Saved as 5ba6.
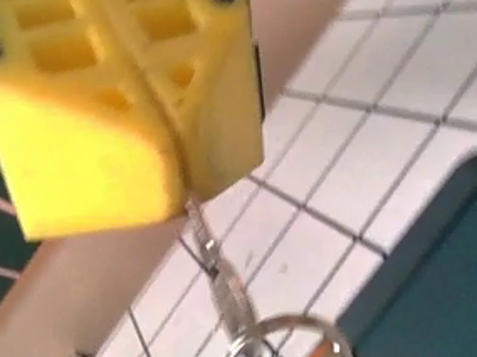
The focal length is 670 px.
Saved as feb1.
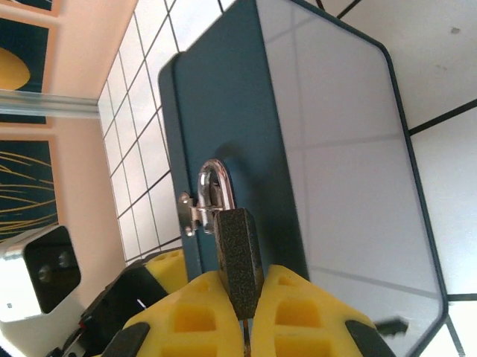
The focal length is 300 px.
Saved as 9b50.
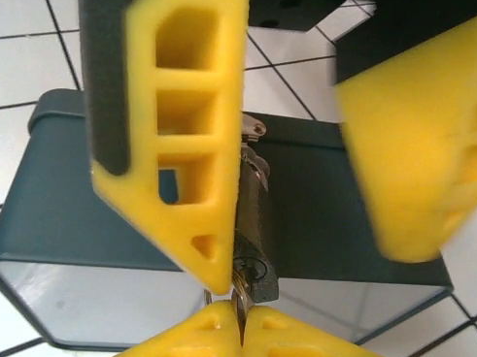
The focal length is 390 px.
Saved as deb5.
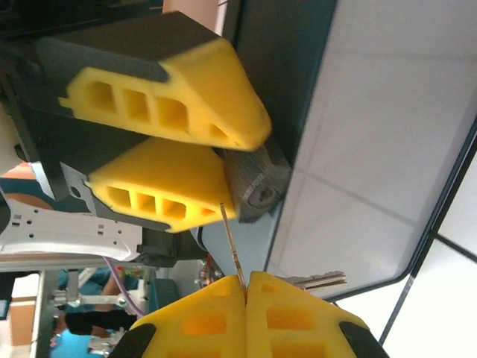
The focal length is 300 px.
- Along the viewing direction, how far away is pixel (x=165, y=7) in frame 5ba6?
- 0.121 m.
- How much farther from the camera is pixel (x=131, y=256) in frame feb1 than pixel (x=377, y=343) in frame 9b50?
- 0.371 m.
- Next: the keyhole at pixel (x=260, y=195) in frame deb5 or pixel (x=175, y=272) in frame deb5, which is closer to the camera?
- The keyhole at pixel (x=260, y=195) in frame deb5.
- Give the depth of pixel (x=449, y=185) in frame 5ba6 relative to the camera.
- 0.205 m.
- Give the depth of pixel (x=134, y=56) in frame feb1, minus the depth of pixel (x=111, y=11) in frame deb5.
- 0.405 m.
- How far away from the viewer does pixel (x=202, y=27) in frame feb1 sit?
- 0.350 m.
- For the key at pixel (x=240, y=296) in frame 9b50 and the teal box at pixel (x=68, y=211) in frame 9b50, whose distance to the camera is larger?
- The teal box.
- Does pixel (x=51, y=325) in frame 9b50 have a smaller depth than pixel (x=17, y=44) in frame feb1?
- Yep.
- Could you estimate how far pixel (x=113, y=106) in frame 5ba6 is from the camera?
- 0.104 m.
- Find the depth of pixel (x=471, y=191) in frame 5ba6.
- 0.197 m.
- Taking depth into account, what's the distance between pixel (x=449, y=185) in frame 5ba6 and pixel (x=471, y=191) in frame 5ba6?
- 0.010 m.
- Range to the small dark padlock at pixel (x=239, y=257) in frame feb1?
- 0.078 m.
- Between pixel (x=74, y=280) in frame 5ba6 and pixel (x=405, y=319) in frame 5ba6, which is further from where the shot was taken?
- Pixel (x=74, y=280) in frame 5ba6.
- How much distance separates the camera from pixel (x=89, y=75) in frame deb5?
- 0.088 m.
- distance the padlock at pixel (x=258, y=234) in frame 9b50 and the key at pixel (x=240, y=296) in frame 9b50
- 0.018 m.
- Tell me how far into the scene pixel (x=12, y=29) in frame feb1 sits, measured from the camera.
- 0.530 m.
